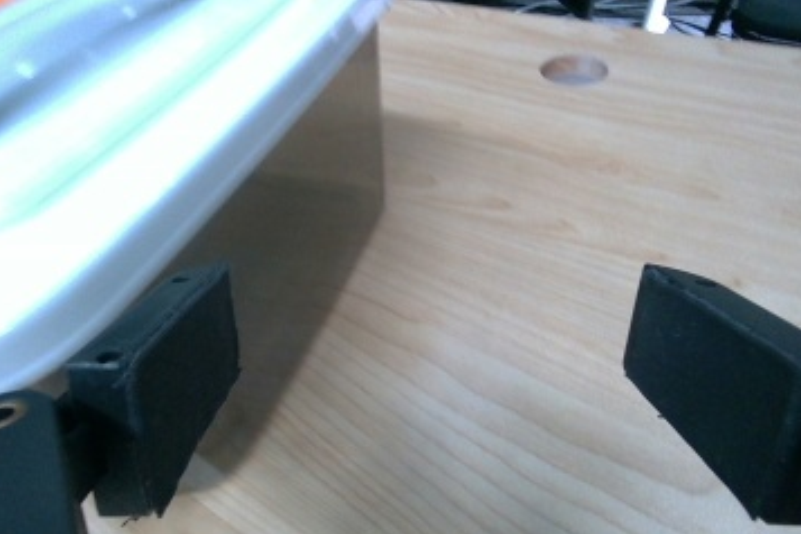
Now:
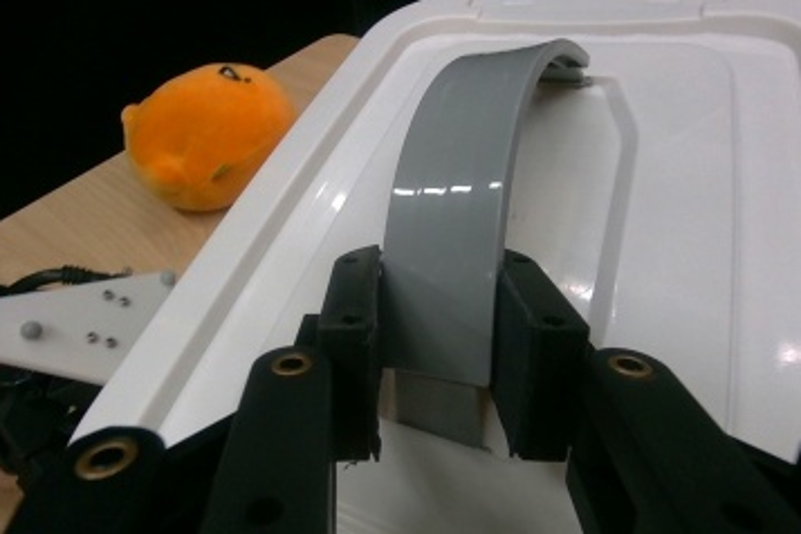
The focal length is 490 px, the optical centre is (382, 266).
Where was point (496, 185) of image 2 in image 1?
out of view
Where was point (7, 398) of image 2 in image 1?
out of view
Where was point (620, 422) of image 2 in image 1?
on the gripper
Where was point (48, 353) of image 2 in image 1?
out of view
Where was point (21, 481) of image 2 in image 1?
out of view
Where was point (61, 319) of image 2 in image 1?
out of view
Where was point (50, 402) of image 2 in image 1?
out of view
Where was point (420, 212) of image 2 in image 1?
out of view
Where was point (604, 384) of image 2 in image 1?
on the gripper
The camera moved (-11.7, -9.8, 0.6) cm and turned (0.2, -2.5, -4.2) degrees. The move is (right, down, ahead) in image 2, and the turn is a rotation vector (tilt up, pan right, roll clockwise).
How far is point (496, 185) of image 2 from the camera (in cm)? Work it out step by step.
Match in image 1: out of view, so can't triangulate
Depth by eye ≈ 8.8 cm
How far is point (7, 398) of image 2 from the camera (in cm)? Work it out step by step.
Match in image 1: out of view, so can't triangulate
Depth by eye ≈ 18.9 cm
